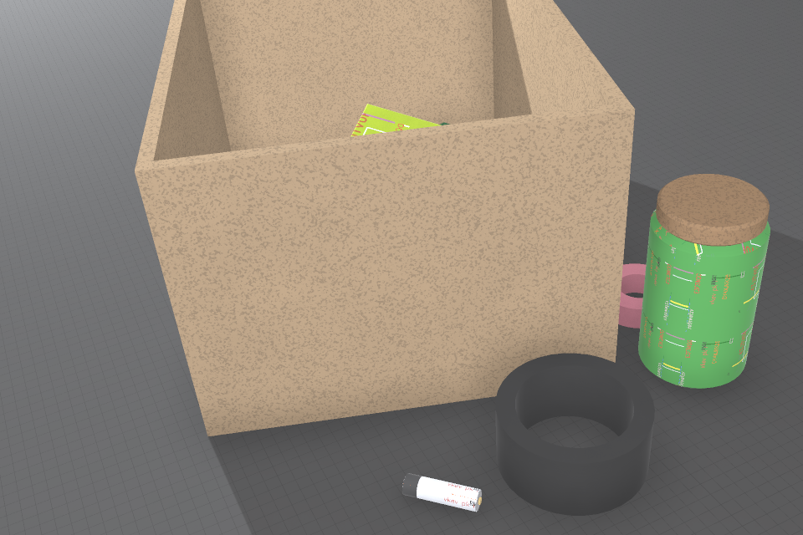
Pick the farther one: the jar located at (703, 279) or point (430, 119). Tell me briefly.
Point (430, 119).

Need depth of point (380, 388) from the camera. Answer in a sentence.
I'd estimate 66.5 cm.

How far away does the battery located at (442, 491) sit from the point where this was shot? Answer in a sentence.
Its depth is about 59.7 cm.

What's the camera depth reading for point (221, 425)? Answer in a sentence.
I'd estimate 66.7 cm.

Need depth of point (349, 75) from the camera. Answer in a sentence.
That's 94.2 cm.

